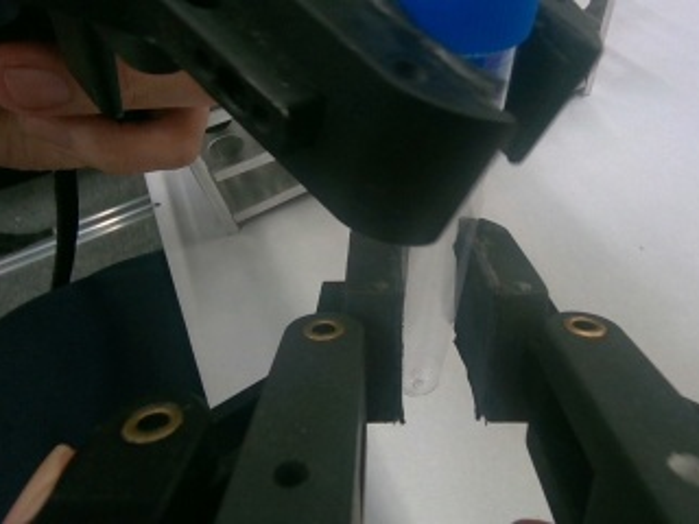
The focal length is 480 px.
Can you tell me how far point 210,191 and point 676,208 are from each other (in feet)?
0.771

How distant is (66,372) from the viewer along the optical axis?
0.862 ft

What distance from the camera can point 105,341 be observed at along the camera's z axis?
27.3 centimetres

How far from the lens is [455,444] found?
0.590ft

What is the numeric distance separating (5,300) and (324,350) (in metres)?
1.333

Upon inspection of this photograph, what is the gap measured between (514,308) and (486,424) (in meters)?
0.124

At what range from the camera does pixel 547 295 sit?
7.6cm

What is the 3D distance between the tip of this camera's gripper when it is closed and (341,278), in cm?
12.6

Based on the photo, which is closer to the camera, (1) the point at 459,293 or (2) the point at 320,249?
(1) the point at 459,293

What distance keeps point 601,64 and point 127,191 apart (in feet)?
4.008

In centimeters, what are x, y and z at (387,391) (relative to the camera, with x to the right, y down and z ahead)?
(0.7, 2.2, 8.1)

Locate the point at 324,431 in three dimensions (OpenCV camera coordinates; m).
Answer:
(-0.003, 0.019, 0.055)

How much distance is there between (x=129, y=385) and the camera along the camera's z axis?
25.0 cm

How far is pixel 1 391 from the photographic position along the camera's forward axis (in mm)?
260

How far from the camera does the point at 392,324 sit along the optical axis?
0.078 meters

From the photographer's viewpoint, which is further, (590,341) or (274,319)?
(274,319)

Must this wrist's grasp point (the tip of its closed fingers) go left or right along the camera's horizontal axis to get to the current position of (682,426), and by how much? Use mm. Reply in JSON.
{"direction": "right", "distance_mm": 19}

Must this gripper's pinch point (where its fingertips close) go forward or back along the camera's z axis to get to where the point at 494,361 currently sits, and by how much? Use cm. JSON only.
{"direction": "back", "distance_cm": 3.3}

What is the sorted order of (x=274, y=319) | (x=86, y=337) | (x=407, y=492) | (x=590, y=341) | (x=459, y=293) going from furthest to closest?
(x=86, y=337), (x=274, y=319), (x=407, y=492), (x=459, y=293), (x=590, y=341)

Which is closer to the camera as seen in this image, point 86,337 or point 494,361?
point 494,361

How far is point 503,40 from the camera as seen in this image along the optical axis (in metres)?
0.064

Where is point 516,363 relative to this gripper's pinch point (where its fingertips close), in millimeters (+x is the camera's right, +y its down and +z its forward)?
(10, 11, -33)

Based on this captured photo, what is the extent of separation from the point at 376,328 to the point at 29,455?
23.7 centimetres

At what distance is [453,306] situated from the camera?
89 mm

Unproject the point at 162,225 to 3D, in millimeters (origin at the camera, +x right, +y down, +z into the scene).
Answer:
(-104, -20, 276)

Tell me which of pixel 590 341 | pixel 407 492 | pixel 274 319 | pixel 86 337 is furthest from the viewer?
pixel 86 337

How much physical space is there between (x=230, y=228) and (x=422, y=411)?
14.0 centimetres
